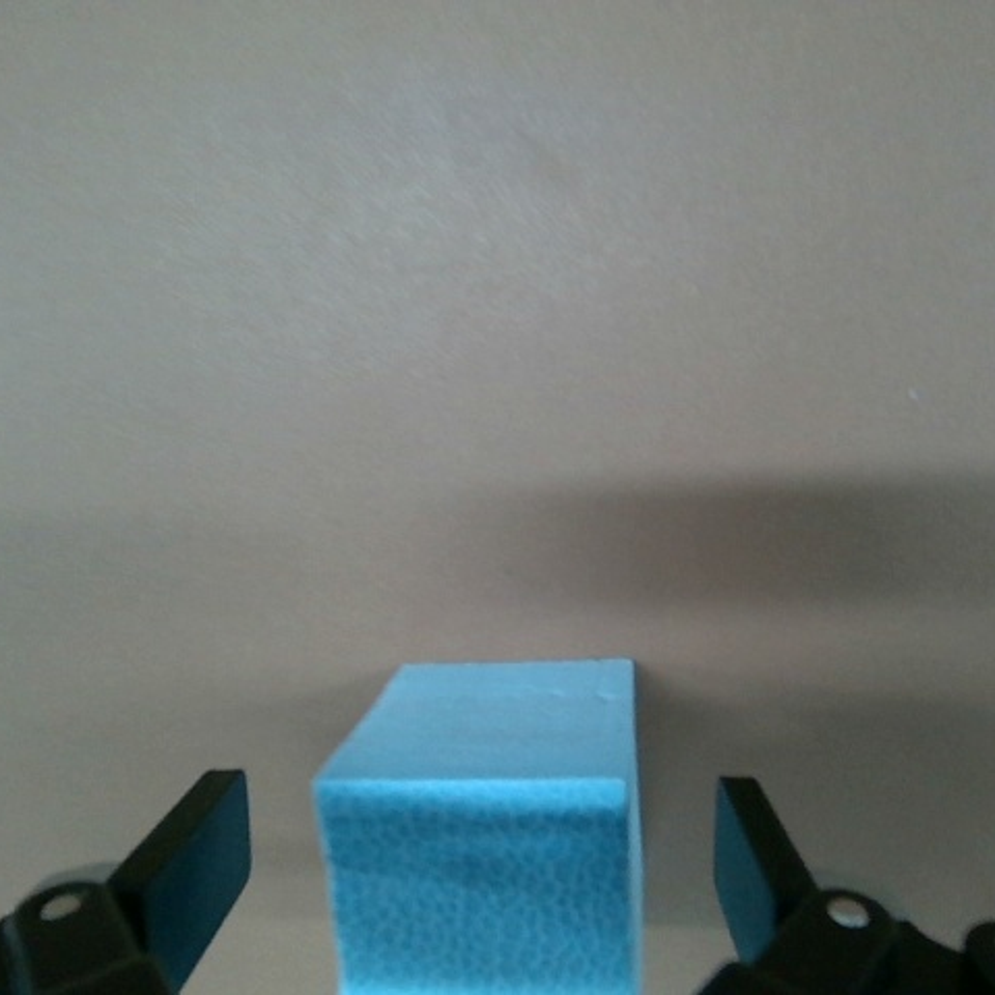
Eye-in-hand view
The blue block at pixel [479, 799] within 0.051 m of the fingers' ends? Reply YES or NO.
YES
